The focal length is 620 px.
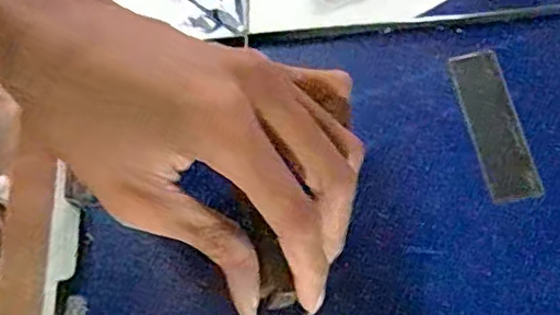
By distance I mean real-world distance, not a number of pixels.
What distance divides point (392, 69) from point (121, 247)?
0.15 m

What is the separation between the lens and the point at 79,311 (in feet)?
0.93

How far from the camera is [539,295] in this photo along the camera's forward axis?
259 mm

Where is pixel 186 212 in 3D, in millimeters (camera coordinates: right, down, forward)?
(-34, 22, 250)

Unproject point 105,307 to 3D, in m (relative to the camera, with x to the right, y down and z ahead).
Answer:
(-0.072, 0.065, 0.283)

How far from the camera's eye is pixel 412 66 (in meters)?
0.30

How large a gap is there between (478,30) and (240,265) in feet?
0.53

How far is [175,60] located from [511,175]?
15.5 centimetres

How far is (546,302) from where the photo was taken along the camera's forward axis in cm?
25.7

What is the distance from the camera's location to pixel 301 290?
24.2 cm

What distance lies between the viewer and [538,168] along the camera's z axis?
0.27 m

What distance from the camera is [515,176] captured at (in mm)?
276

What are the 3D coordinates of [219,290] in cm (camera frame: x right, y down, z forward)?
(-2.5, 5.9, 28.1)

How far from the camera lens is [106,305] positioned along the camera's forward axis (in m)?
0.28

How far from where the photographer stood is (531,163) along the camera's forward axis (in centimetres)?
27.4
